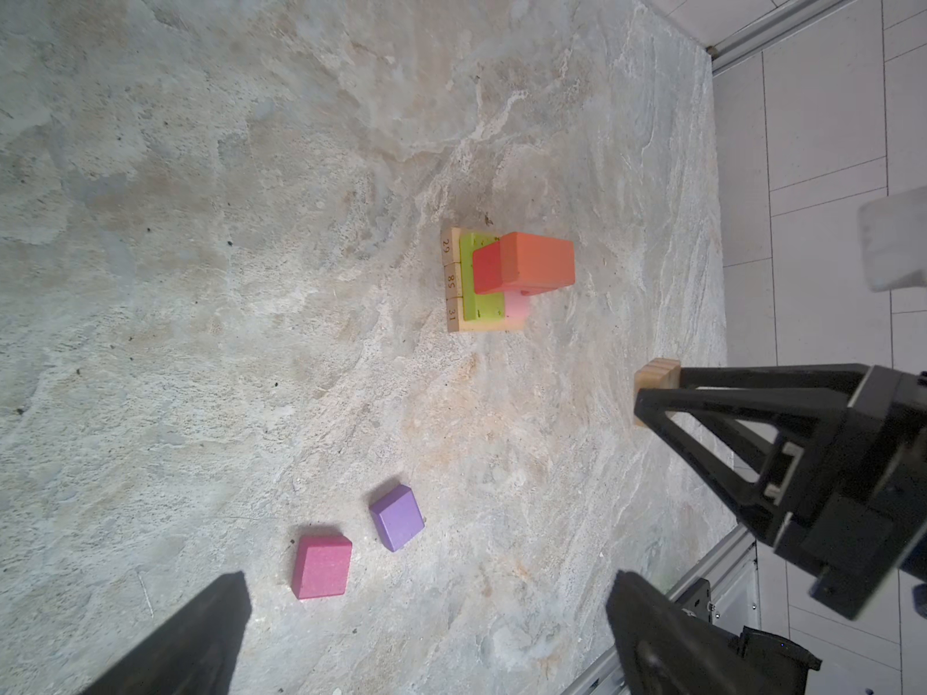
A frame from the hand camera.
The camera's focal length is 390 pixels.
**Question:** If the camera pans steadily, which direction, right or left, makes the magenta cube seen at (323,560) drop out of view soonest?
A. right
B. left
**Answer:** A

**Question:** Sweeping across the image from its right edge, which of the orange block seen at (527,264) or the magenta cube seen at (323,560) would the gripper draw level with first?
A. the magenta cube
B. the orange block
**Answer:** B

**Question:** If the image were displayed upside down on a monitor, which of the orange block seen at (527,264) or the magenta cube seen at (323,560) would a viewer see further down the screen?
A. the magenta cube
B. the orange block
**Answer:** B

**Question:** Treated as a south-up map, would the purple cube seen at (396,512) lie to the south of the orange block seen at (527,264)?
A. no
B. yes
**Answer:** A

